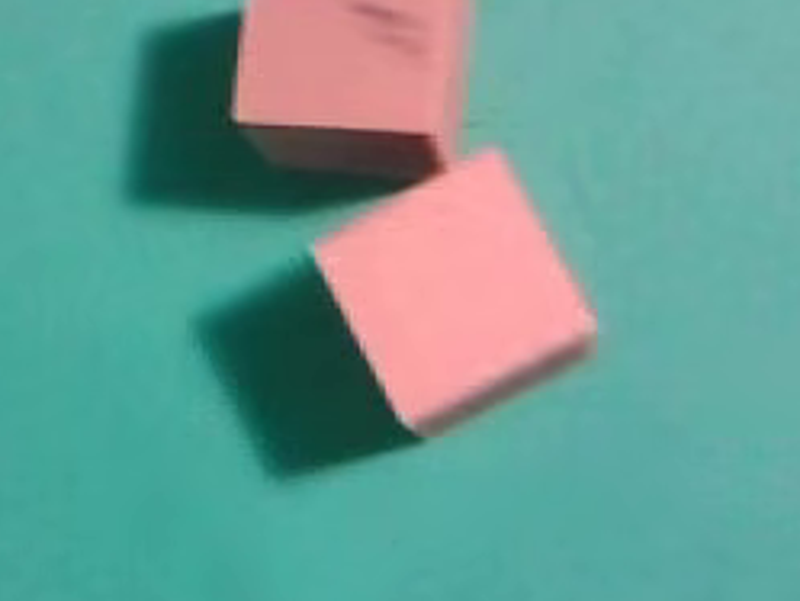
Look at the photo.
the pink cube at x=461, y=303 measured width (centimetres) = 3
the pink cube at x=461, y=303 range from camera (centimetres) = 23
